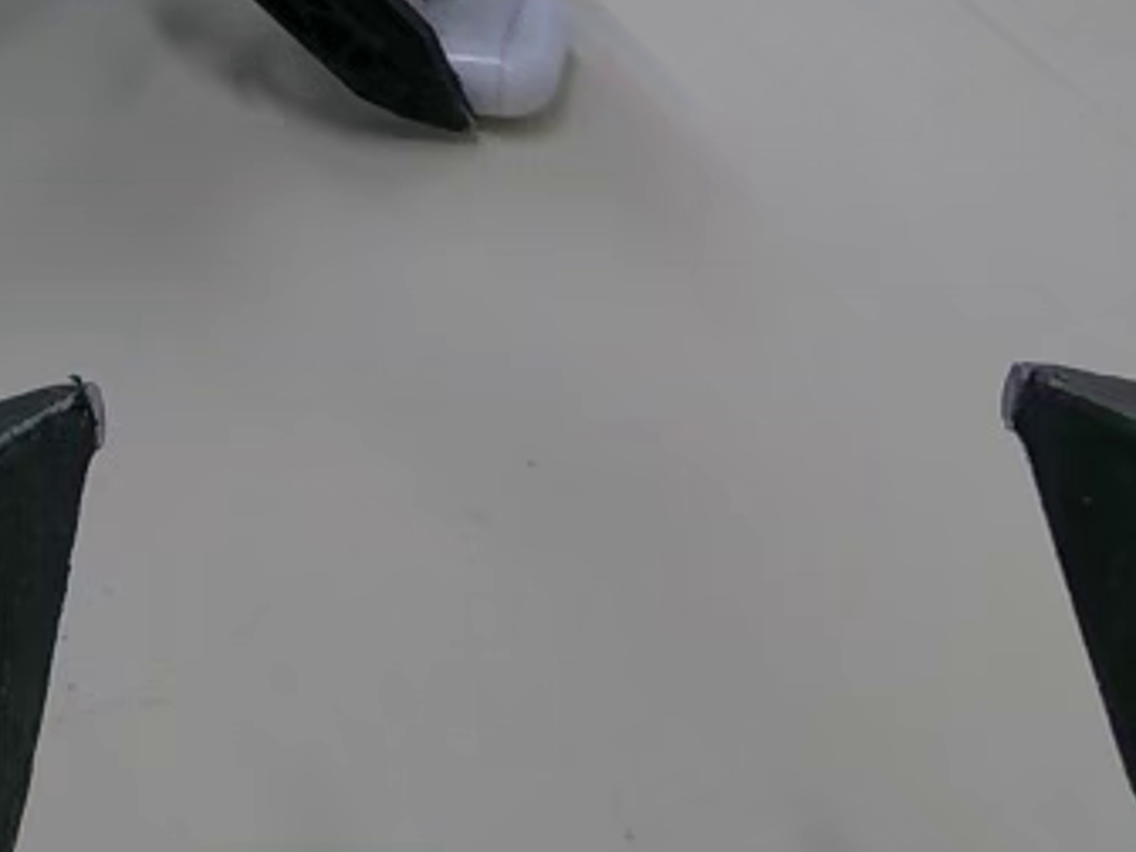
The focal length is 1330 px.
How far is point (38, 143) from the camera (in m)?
0.345
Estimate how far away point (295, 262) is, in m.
0.316
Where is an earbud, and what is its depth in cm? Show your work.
Pixel: (502, 28)
Edges: (444, 50), (566, 50)
Span in pixels = 566 − 444 = 122 px
Real span ≈ 3.3 cm
Depth = focal length × real span / span in pixels = 1330 × 3.3 / 122 = 36.0 cm
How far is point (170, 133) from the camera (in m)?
0.350
